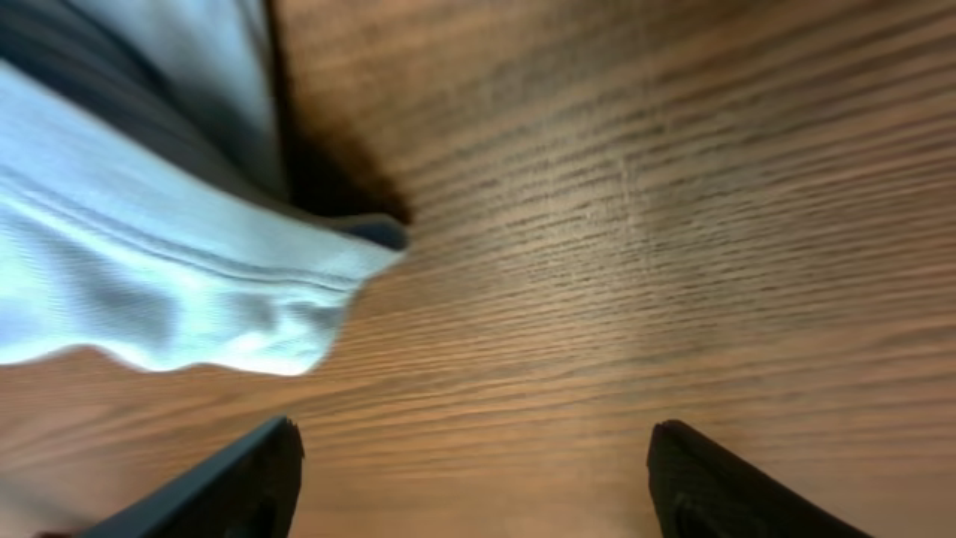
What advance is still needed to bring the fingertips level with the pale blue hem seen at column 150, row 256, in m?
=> ~0.012 metres.
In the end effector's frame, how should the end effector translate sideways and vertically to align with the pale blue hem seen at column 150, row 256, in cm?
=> Left 6.1 centimetres; up 3.5 centimetres.
